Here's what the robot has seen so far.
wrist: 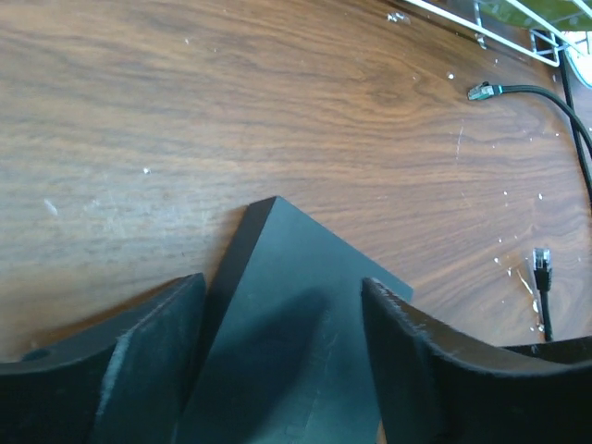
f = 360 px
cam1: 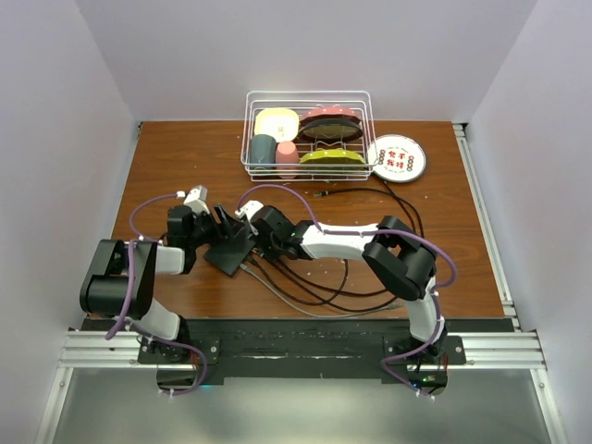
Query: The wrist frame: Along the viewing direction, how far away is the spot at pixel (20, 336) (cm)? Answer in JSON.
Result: {"answer_cm": 11.6}
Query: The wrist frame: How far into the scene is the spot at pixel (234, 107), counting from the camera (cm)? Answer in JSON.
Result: {"answer_cm": 17.2}
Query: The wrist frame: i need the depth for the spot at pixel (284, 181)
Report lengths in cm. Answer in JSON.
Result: {"answer_cm": 18.5}
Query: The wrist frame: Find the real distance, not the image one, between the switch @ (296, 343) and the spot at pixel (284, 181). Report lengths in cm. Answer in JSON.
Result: {"answer_cm": 8.0}
